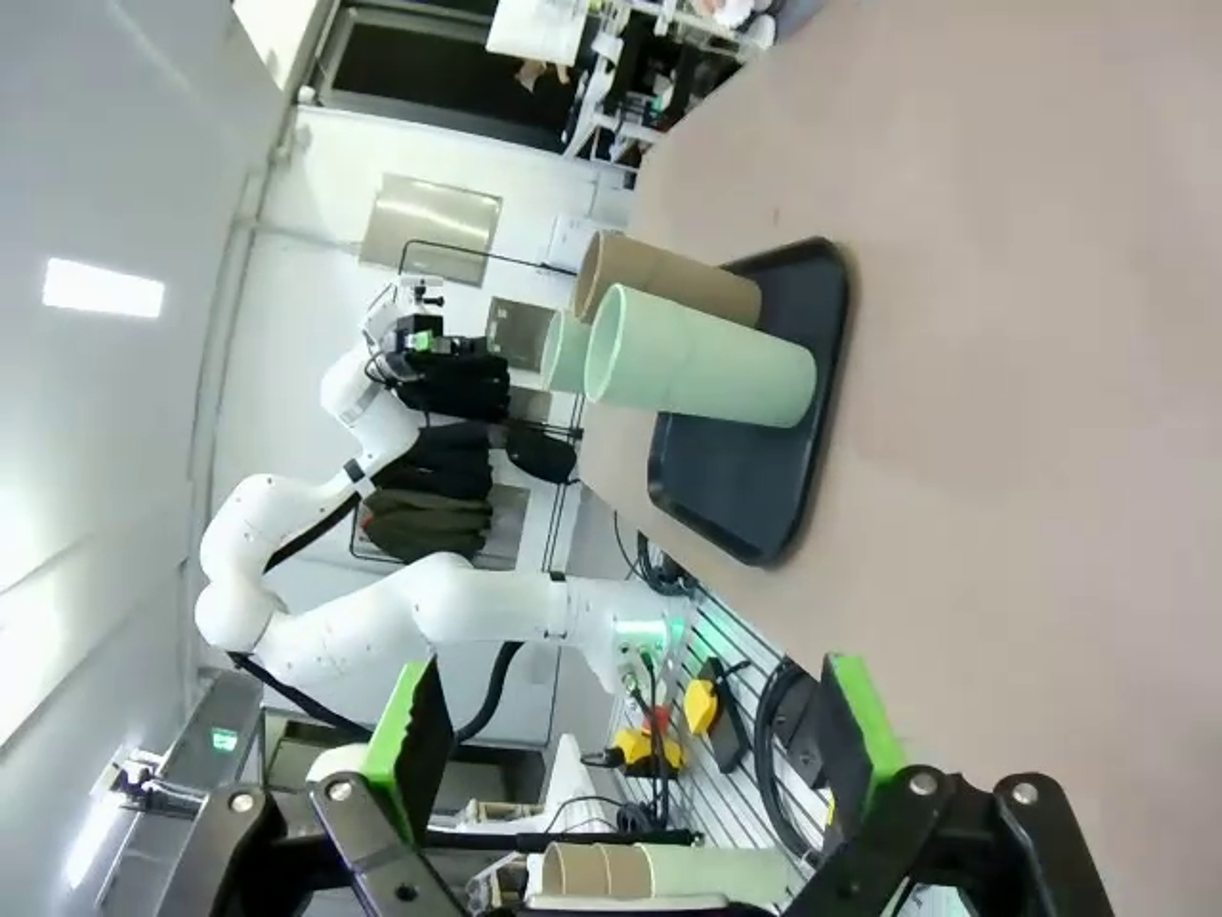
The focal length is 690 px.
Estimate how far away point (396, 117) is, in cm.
413.3
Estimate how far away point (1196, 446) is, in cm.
20.7
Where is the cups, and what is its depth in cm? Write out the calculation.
Pixel: (695, 375)
Edges: (692, 416), (710, 316)
Size in the image = sqrt((710 - 692)^2 + (416 - 316)^2) = 102 px
Real size: about 7.3 cm
Distance from the camera = focal length * real size / size in the image = 690 * 7.3 / 102 = 49.4 cm
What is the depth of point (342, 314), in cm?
415.3
